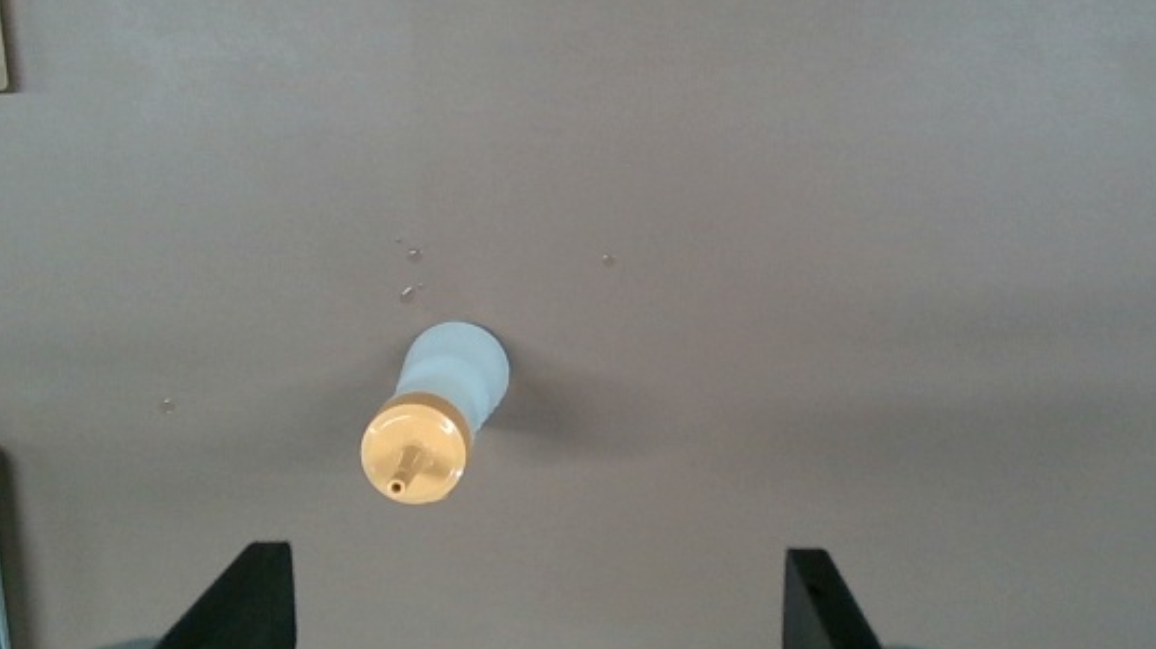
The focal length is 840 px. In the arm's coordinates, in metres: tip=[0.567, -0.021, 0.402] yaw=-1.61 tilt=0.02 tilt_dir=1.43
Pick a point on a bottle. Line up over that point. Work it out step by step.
Bottle: at (453, 381)
Going straight down, the gripper lands at: (591, 281)
Offset right in the picture ≈ -0.074 m
Offset up in the picture ≈ -0.039 m
Picture right, in the arm's axes = (cos(yaw), sin(yaw)) = (cos(-1.61), sin(-1.61)) = (-0.039, -0.999)
Picture up, in the arm's axes = (-sin(yaw), cos(yaw)) = (0.999, -0.039)
Move = offset right × picture right + offset up × picture up = -0.074 × (-0.039, -0.999) + (-0.039) × (0.999, -0.039) = (-0.036, 0.075) m
New position = tip + move = (0.567, -0.021) + (-0.036, 0.075) = (0.531, 0.054) m
Distance to move = √((-0.036)² + 0.075²) = 0.083 m
Lined up before the move (within 0.02 m)? 0.083 ≥ 0.02, so no
